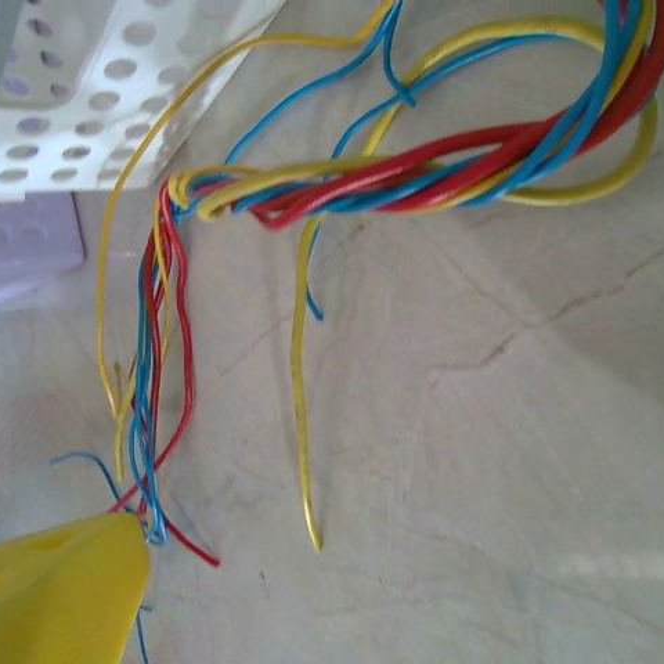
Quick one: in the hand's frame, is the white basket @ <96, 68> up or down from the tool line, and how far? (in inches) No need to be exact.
Up: 3 in

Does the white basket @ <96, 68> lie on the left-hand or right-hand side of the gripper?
Left

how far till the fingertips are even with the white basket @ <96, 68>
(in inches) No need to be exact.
Approximately 4 in

